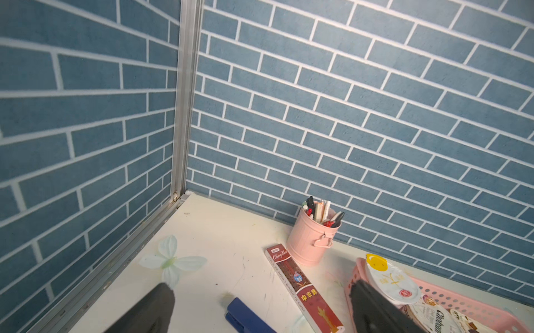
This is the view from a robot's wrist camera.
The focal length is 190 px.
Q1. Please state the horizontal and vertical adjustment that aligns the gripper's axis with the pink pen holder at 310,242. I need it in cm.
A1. The sideways and vertical offset from the gripper's axis to the pink pen holder at 310,242 is 11.0 centimeters to the right and 21.9 centimeters down.

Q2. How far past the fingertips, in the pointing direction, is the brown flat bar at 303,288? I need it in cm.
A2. 17.7 centimeters more.

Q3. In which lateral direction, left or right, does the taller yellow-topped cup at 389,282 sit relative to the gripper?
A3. From what I can see, right.

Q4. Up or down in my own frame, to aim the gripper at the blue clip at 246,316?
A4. For pointing at the blue clip at 246,316, the required vertical shift in the tool frame is down.

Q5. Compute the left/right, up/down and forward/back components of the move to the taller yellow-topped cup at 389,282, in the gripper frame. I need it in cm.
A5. It's 22.6 centimeters to the right, 21.2 centimeters down and 15.1 centimeters forward.

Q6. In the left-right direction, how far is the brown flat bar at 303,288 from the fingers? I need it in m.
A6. It's 0.085 meters to the right.

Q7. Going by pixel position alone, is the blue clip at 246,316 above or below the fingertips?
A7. In the frame, the blue clip at 246,316 is below the fingertips.

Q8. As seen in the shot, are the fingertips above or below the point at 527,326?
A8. In the shot, the fingertips are above the point at 527,326.

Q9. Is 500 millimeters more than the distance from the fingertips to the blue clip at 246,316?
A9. Yes.

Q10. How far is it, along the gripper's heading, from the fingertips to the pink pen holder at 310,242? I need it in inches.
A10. About 9.7 inches.

